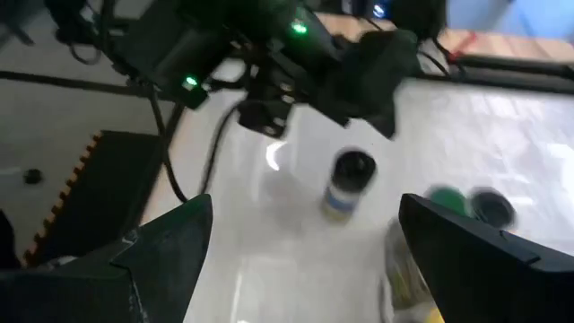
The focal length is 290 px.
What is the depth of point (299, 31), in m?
0.219
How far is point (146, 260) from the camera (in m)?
0.062
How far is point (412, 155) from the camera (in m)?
0.440
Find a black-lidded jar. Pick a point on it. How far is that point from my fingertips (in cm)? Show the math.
Where the fingertips would meet: at (313, 211), depth ≈ 10.9 cm
Black-lidded jar: at (355, 165), depth ≈ 29.6 cm
Ahead = object depth − fingertip depth = 29.6 − 10.9 = 18.7 cm
Right of the fingertips ≈ 6.1 cm
Down from the fingertips ≈ -1.5 cm
Total distance = √(ahead² + right² + down²) = √(18.7² + 6.1² + (-1.5)²) = 19.7 cm
